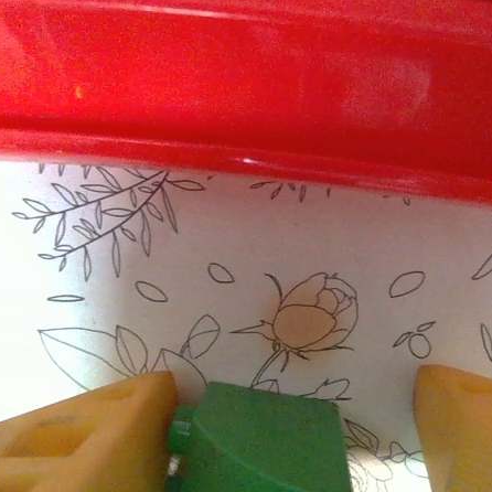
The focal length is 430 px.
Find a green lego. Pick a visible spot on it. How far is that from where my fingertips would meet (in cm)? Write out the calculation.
Where the fingertips would meet: at (296, 391), depth: about 9.3 cm
Green lego: at (247, 439), depth: about 7.4 cm
Forward = object depth - fingertip depth = 7.4 - 9.3 = -1.9 cm
Right of the fingertips: about -0.9 cm
Down from the fingertips: about 0.1 cm
Straight-line distance = sqrt(forward^2 + right^2 + down^2) = sqrt((-1.9)^2 + (-0.9)^2 + 0.1^2) = 2.1 cm
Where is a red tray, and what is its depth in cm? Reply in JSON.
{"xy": [406, 81], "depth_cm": 4.9}
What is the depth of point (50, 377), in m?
0.095
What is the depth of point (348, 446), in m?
0.095
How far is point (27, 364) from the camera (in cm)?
9.5
